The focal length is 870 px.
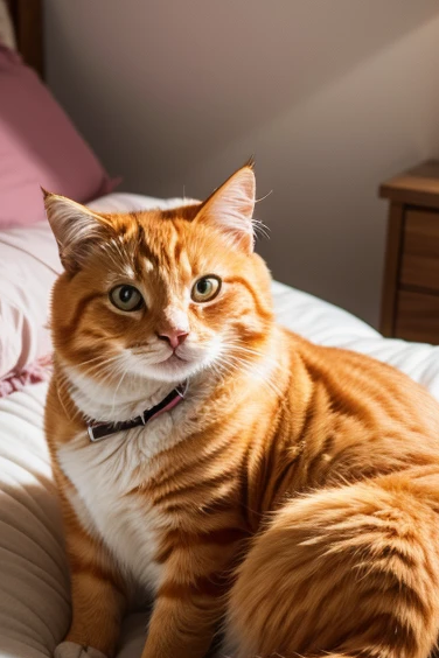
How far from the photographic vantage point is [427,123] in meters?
2.43

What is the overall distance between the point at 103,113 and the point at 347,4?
88 cm

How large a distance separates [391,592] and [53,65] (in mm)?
2352

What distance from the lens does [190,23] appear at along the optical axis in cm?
264

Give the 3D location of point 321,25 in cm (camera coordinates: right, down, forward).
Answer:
(29, -86, 246)

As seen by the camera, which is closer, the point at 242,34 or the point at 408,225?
the point at 408,225

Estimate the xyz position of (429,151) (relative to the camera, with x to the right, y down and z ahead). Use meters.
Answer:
(0.59, -0.50, 2.45)

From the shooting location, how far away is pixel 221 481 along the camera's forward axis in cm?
115

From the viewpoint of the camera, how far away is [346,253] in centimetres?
262

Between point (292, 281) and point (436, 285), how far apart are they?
26.0 inches

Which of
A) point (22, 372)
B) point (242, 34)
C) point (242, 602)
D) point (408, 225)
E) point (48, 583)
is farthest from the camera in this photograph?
point (242, 34)

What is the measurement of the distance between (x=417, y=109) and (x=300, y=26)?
0.41 m

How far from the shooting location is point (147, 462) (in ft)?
3.76

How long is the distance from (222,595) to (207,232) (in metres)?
0.48

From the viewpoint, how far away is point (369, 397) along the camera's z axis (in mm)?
1248

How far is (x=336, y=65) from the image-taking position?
8.14ft

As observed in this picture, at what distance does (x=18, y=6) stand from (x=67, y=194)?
33.7 inches

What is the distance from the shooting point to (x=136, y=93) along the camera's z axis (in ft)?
9.17

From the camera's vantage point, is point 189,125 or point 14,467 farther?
point 189,125

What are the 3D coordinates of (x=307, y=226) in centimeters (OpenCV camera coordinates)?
(27, -31, 266)

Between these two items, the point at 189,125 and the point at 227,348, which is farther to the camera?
the point at 189,125

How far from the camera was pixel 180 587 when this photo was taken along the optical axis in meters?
1.12

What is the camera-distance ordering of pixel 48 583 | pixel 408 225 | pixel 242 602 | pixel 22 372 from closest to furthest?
pixel 242 602 < pixel 48 583 < pixel 22 372 < pixel 408 225
